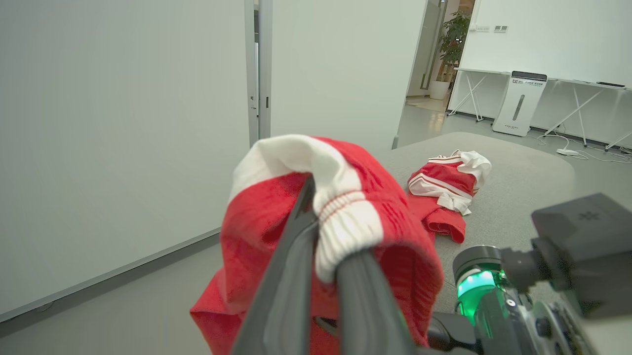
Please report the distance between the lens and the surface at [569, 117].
273.7cm
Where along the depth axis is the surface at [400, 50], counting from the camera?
119.0cm
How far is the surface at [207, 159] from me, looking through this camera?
70.1cm
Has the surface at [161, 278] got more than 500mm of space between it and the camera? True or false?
true
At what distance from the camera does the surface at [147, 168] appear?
59.8cm
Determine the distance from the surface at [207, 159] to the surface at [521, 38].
393.4cm
